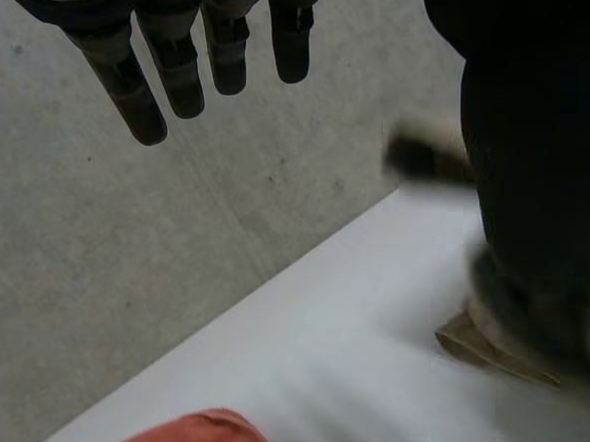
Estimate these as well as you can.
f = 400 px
Question: The spot at pixel x=498, y=436 is it farther from camera than the spot at pixel x=286, y=245?
Answer: no

Question: In the actual world, the spot at pixel x=197, y=346 is how far from the spot at pixel x=103, y=422? A rough figure will do.
Answer: Looks like 152mm.

Question: Give an estimate of the distance between the spot at pixel x=498, y=436 and the spot at pixel x=353, y=151. A rough figure will do.
Answer: I get 623mm.

Question: Which has the larger depth value, the spot at pixel x=353, y=151 or the spot at pixel x=197, y=346?
Answer: The spot at pixel x=353, y=151 is further away.

Question: How far off is the spot at pixel x=453, y=92 from whoever took this picture? A rough figure will do.
Answer: Roughly 882mm from the viewpoint.

Question: Which sits in front relative to the camera, the spot at pixel x=103, y=422 or the spot at pixel x=114, y=191?
Answer: Pretty sure it's the spot at pixel x=103, y=422.

Question: What's the 3D distance the spot at pixel x=286, y=245 to the spot at pixel x=114, y=191? A rough figure will do.
Answer: Around 298mm.

